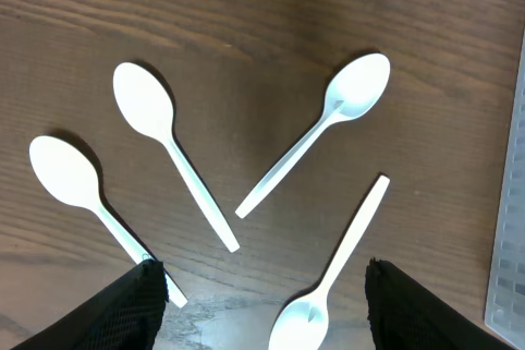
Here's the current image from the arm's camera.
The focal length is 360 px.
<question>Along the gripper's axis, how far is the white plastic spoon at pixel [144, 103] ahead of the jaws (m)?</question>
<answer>0.194 metres</answer>
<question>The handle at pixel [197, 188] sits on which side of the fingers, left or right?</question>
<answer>left</answer>
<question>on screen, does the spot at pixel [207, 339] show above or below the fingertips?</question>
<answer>below</answer>
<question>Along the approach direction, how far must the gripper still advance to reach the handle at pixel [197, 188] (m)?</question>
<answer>0.167 metres</answer>
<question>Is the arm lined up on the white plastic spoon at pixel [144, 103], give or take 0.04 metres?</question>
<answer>no</answer>
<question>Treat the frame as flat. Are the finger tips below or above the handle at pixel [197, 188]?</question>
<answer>below</answer>
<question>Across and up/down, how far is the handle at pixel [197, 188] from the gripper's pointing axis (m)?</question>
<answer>0.050 metres to the left / 0.074 metres down</answer>
